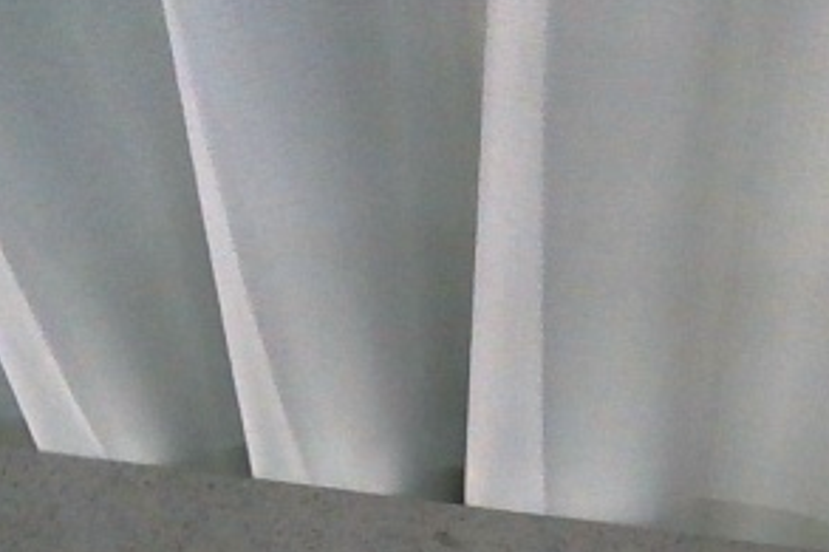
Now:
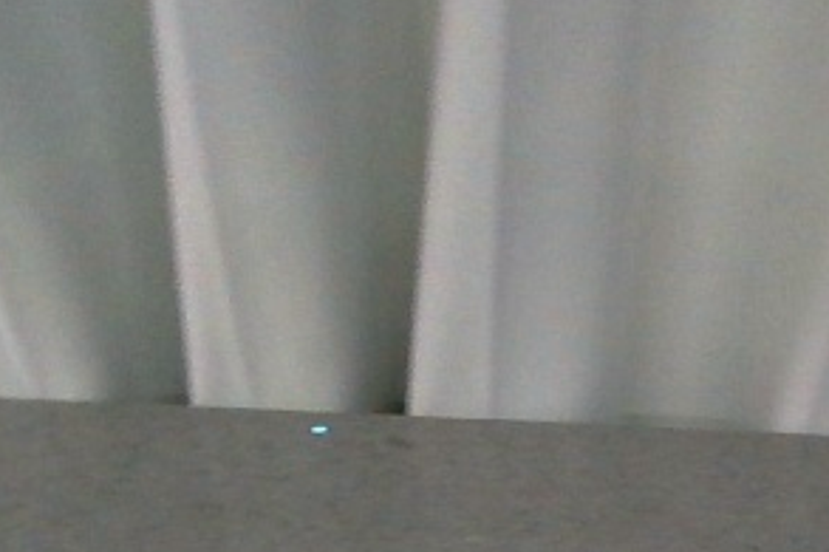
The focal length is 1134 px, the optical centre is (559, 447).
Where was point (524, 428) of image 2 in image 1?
[582, 526]
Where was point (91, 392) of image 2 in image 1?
[156, 456]
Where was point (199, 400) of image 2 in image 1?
[256, 475]
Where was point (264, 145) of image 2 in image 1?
[302, 248]
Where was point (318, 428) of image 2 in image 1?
[370, 511]
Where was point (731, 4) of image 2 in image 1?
[811, 115]
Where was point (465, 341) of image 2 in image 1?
[518, 441]
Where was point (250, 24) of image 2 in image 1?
[279, 133]
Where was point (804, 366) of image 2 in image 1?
out of view
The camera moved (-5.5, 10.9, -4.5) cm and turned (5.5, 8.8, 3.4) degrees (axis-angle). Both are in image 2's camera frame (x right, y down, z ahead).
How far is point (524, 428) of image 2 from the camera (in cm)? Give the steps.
Match in image 1: (582, 526)
Lens distortion: small
Corrected for the turn = (582, 526) rotated by (-5.5, -8.8, -3.4) degrees = (414, 641)
Parallax in y = 641 − 428 = 213 px
Pixels from centre = 641 − 447 = 194 px
Depth = (focal length × move down − pixels from centre × move ahead) ÷ parallax = (1134 × 10.9 − 194 × (-4.5)) ÷ 213 = (12360.6 − (-873)) ÷ 213 = 13233.6 ÷ 213 = 62.1 cm
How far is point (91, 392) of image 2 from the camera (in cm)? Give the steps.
Match in image 1: (156, 456)
Lens distortion: small
Corrected for the turn = (156, 456) rotated by (-5.5, -8.8, -3.4) degrees = (-52, 601)
Parallax in y = 601 − 392 = 209 px
Pixels from centre = 601 − 447 = 154 px
Depth = (focal length × move down − pixels from centre × move ahead) ÷ parallax = (1134 × 10.9 − 154 × (-4.5)) ÷ 209 = (12360.6 − (-693)) ÷ 209 = 13053.6 ÷ 209 = 62.5 cm
